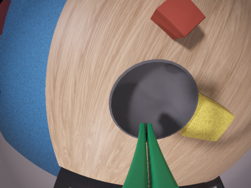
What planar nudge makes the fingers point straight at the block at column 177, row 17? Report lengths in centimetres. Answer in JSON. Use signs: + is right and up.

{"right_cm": 3.1, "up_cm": 12.5}

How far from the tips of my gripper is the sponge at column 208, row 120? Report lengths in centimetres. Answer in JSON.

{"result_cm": 11.1}

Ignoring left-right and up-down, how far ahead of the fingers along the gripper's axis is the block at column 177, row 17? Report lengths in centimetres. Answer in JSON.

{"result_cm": 1.9}

